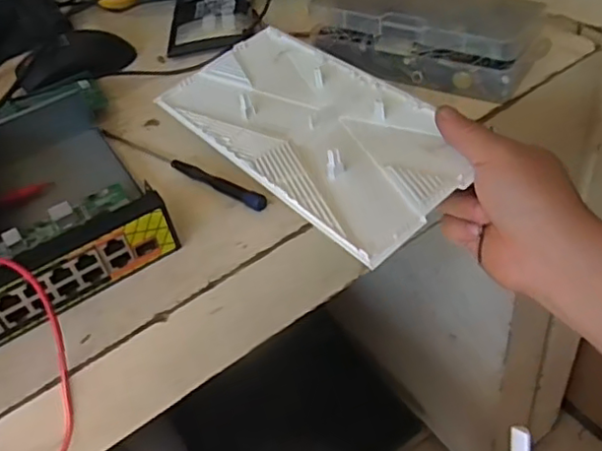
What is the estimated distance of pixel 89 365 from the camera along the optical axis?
362 mm

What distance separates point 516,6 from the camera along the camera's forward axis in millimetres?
473

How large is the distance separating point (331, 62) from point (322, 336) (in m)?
0.729

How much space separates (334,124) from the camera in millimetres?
445

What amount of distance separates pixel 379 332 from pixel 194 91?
64.5 centimetres

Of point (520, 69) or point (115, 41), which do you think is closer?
point (520, 69)

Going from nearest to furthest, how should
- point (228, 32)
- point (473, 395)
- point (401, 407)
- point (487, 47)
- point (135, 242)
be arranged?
point (135, 242) → point (487, 47) → point (228, 32) → point (473, 395) → point (401, 407)

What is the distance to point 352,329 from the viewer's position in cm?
111.0

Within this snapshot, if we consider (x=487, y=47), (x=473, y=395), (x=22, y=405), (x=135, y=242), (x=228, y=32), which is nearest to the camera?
(x=22, y=405)

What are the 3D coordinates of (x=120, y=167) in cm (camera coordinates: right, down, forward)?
(-13.5, -4.3, 46.3)

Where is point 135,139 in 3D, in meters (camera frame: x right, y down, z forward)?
(-0.134, -0.070, 0.500)

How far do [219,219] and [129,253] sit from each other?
0.214 feet

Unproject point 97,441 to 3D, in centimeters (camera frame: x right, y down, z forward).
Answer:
(-12.6, 13.3, 39.3)

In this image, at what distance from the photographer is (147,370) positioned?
0.389 m

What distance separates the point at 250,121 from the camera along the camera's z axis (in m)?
0.464

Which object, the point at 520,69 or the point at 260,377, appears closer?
the point at 520,69

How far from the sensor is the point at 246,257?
399mm

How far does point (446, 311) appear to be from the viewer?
2.763 feet

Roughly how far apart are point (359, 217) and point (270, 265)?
0.225 feet

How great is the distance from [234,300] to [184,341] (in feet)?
0.128

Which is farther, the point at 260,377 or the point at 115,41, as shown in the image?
the point at 260,377

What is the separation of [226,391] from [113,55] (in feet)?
2.287

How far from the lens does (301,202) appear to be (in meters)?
0.393
